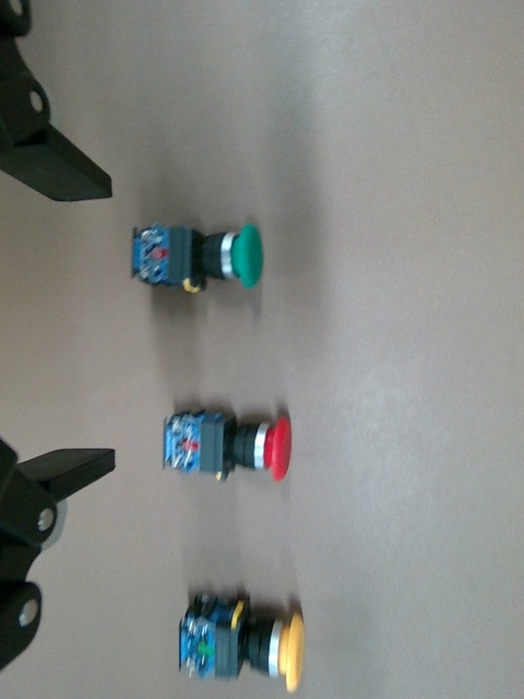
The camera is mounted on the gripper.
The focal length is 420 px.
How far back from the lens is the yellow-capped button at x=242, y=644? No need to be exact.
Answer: The depth is 27 cm.
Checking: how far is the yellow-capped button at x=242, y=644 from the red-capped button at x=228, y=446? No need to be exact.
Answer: Looks like 13 cm.
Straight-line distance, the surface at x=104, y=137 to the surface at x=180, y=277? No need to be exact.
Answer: Straight line: 13 cm.
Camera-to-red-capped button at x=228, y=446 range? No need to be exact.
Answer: 26 cm or so.
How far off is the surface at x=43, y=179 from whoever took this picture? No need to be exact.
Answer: Looks like 13 cm.
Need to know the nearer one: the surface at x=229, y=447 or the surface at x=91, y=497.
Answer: Pretty sure it's the surface at x=229, y=447.
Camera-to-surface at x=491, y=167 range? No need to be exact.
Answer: It's roughly 25 cm from the lens.
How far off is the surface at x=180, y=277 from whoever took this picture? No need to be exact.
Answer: It's about 26 cm away.
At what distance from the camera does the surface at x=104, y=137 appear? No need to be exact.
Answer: 29 cm.
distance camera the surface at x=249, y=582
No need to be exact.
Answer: 29 cm or so.
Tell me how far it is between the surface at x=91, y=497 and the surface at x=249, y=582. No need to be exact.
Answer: Best guess: 13 cm.
